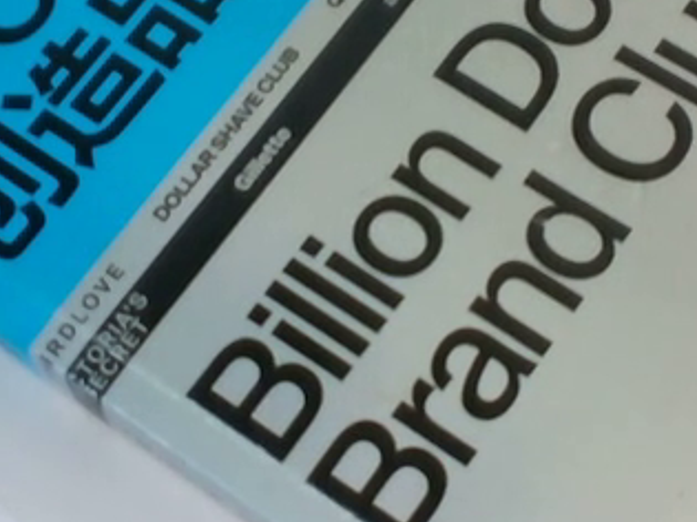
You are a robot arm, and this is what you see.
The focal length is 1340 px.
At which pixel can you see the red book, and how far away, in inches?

I'd need a view that shows the red book, and this one doesn't.

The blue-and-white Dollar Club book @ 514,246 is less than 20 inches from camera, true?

Yep.

